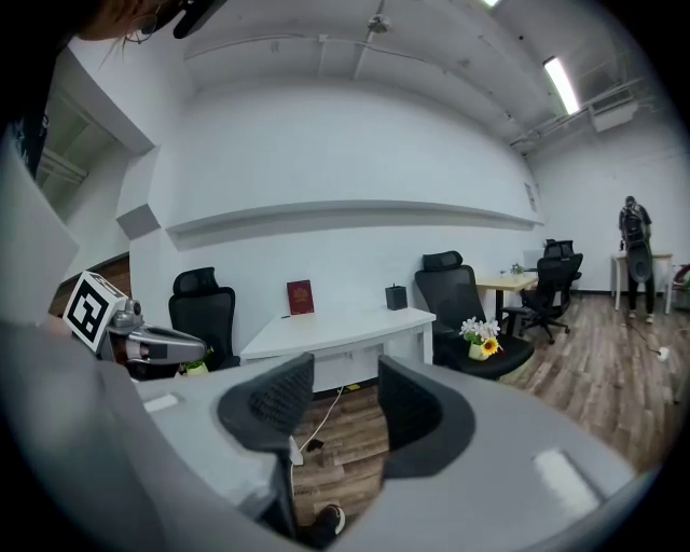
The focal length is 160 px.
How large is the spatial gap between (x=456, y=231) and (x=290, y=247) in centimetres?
160.3

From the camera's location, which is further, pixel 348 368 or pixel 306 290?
pixel 348 368

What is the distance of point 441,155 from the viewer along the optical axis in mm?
1294

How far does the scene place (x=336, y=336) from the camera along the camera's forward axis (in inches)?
23.06

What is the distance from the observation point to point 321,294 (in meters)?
1.15

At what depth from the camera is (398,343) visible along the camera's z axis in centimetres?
127.9

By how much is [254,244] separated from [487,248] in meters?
2.44

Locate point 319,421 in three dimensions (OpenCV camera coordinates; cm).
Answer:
(-18.2, 101.5, 89.1)

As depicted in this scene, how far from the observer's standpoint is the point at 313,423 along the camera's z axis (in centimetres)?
86.9

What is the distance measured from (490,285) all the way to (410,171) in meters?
1.17

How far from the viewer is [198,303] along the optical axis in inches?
32.53

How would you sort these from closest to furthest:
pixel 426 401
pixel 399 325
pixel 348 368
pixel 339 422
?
pixel 426 401, pixel 399 325, pixel 339 422, pixel 348 368

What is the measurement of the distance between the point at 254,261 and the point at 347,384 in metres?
1.19

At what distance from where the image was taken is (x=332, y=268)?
3.854ft

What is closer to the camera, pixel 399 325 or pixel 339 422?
pixel 399 325

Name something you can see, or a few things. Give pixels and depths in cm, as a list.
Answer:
- white desk (345, 329): 65.7 cm
- small black pen holder (396, 297): 83.2 cm
- red book (300, 297): 106.0 cm

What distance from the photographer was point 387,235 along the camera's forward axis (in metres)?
1.28

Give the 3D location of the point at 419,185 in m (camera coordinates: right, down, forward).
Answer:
(0.618, -0.740, 1.197)
